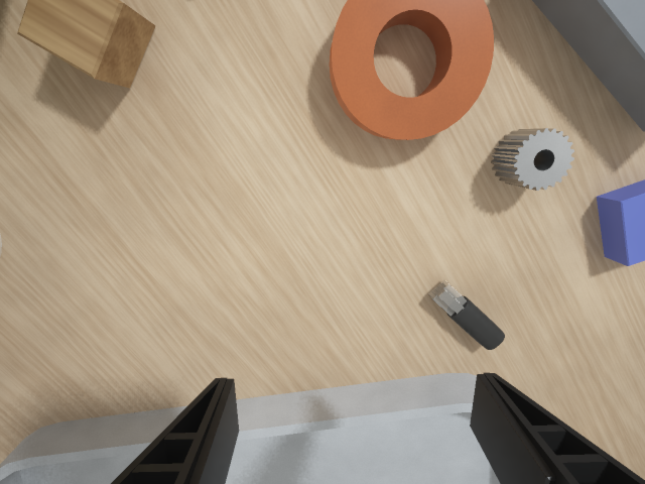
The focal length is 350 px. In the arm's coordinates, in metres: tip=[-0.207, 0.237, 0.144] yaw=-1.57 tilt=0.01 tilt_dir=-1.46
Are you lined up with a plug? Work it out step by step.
Plug: pixel (468, 316)
Spot straight below the gripper: (334, 276)
Gap right in the picture ≈ 0.069 m
Gap up in the picture ≈ -0.019 m
Picture right, in the arm's axes = (cos(yaw), sin(yaw)) = (cos(-1.57), sin(-1.57)) = (0.001, -1.000)
Picture up, in the arm's axes = (-sin(yaw), cos(yaw)) = (1.000, 0.001)
Move = gap right · picture right + gap up · picture up = 0.069 · (0.001, -1.000) + (-0.019) · (1.000, 0.001) = (-0.019, -0.069) m
Target = tip + move = (-0.207, 0.237) + (-0.019, -0.069) = (-0.226, 0.168) m
Distance to move = √((-0.019)² + (-0.069)²) = 0.072 m
Lined up (within 0.02 m)? 0.072 ≥ 0.02, so no
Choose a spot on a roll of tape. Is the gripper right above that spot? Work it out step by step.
Roll of tape: pixel (452, 78)
Spot straight below the gripper: (334, 276)
Gap right in the picture ≈ 0.047 m
Gap up in the picture ≈ 0.095 m
Picture right, in the arm's axes = (cos(yaw), sin(yaw)) = (cos(-1.57), sin(-1.57)) = (0.001, -1.000)
Picture up, in the arm's axes = (-sin(yaw), cos(yaw)) = (1.000, 0.001)
Move = gap right · picture right + gap up · picture up = 0.047 · (0.001, -1.000) + 0.095 · (1.000, 0.001) = (0.095, -0.047) m
Target = tip + move = (-0.207, 0.237) + (0.095, -0.047) = (-0.112, 0.190) m
Distance to move = √(0.095² + (-0.047)²) = 0.106 m
Lined up (within 0.02 m)? 0.106 ≥ 0.02, so no
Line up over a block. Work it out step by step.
Block: pixel (90, 35)
Spot straight below the gripper: (334, 276)
Gap right in the picture ≈ -0.092 m
Gap up in the picture ≈ 0.108 m
Picture right, in the arm's axes = (cos(yaw), sin(yaw)) = (cos(-1.57), sin(-1.57)) = (0.001, -1.000)
Picture up, in the arm's axes = (-sin(yaw), cos(yaw)) = (1.000, 0.001)
Move = gap right · picture right + gap up · picture up = -0.092 · (0.001, -1.000) + 0.108 · (1.000, 0.001) = (0.108, 0.092) m
Target = tip + move = (-0.207, 0.237) + (0.108, 0.092) = (-0.099, 0.329) m
Distance to move = √(0.108² + 0.092²) = 0.142 m
Lined up before the move (within 0.02 m)? 0.142 ≥ 0.02, so no
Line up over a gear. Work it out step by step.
Gear: pixel (522, 153)
Spot straight below the gripper: (334, 276)
Gap right in the picture ≈ 0.080 m
Gap up in the picture ≈ 0.064 m
Picture right, in the arm's axes = (cos(yaw), sin(yaw)) = (cos(-1.57), sin(-1.57)) = (0.001, -1.000)
Picture up, in the arm's axes = (-sin(yaw), cos(yaw)) = (1.000, 0.001)
Move = gap right · picture right + gap up · picture up = 0.080 · (0.001, -1.000) + 0.064 · (1.000, 0.001) = (0.064, -0.080) m
Target = tip + move = (-0.207, 0.237) + (0.064, -0.080) = (-0.143, 0.157) m
Distance to move = √(0.064² + (-0.080)²) = 0.102 m
Lined up before the move (within 0.02 m)? 0.102 ≥ 0.02, so no
